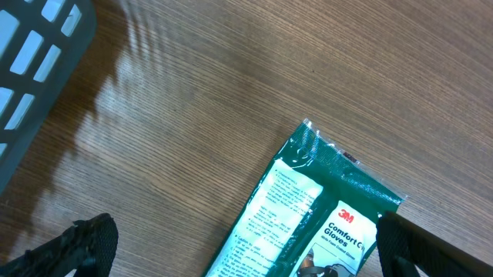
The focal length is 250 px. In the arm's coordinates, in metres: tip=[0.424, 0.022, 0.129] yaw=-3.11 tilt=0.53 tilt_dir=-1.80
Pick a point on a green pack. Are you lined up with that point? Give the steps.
Green pack: at (302, 234)
Where the gripper would land: (223, 183)
Gap right in the picture ≈ 0.074 m
Gap up in the picture ≈ -0.046 m
Picture right, in the arm's axes = (cos(yaw), sin(yaw)) = (cos(-3.11), sin(-3.11)) = (-1.000, -0.032)
Picture up, in the arm's axes = (-sin(yaw), cos(yaw)) = (0.032, -1.000)
Move = gap right * picture right + gap up * picture up = 0.074 * (-1.000, -0.032) + (-0.046) * (0.032, -1.000) = (-0.075, 0.044) m
Target = tip + move = (0.424, 0.022) + (-0.075, 0.044) = (0.349, 0.066) m
Distance to move = sqrt((-0.075)^2 + 0.044^2) = 0.087 m
Lined up (within 0.02 m)? 0.087 >= 0.02, so no
